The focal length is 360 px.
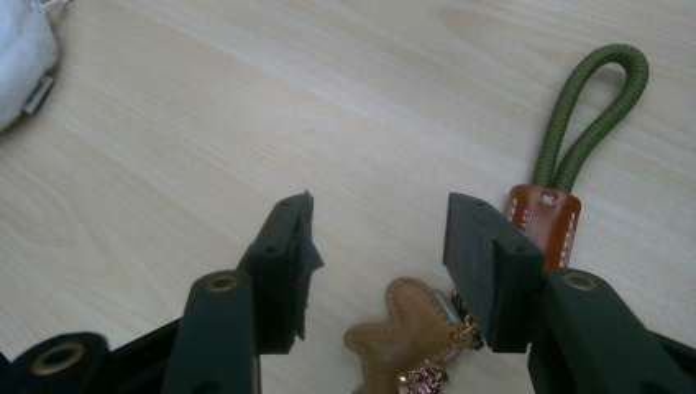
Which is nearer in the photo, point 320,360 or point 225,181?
point 320,360

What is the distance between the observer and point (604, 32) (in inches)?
6.18

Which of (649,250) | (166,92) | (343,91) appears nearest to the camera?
(649,250)

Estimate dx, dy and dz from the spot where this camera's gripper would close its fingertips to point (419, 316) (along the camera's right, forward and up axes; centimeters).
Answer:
(1.9, 2.7, -4.0)

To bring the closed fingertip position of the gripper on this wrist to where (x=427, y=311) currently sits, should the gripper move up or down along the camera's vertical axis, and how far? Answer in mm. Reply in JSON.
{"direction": "down", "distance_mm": 38}

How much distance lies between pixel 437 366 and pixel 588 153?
0.104 m

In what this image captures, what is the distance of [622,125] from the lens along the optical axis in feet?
0.483

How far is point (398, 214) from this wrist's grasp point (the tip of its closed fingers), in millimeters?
47

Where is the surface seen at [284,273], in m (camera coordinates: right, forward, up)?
(-0.013, 0.072, -0.015)

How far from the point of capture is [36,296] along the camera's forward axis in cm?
18.5

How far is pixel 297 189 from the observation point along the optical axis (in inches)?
6.67

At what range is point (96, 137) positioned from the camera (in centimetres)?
20.0

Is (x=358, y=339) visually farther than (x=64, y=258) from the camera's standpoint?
No

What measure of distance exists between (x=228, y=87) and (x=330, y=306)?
12.5 cm

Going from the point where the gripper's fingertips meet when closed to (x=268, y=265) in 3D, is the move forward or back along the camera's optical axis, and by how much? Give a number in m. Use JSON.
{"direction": "back", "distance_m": 0.041}

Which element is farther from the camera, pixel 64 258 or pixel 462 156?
pixel 64 258

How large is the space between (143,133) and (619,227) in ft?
0.755

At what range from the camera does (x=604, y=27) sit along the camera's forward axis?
0.157 metres

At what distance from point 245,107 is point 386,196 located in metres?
0.088

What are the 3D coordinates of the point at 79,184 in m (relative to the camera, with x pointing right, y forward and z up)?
(-0.148, 0.195, 0.007)

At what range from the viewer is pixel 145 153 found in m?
0.191

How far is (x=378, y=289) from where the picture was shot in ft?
0.500

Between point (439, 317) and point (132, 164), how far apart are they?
173 mm

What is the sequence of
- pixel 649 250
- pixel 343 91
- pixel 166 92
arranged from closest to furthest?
1. pixel 649 250
2. pixel 343 91
3. pixel 166 92

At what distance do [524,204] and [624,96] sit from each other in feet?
0.200

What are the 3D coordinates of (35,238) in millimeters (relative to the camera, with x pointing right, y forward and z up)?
(-170, 193, -23)

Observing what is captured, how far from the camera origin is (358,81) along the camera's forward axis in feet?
0.576
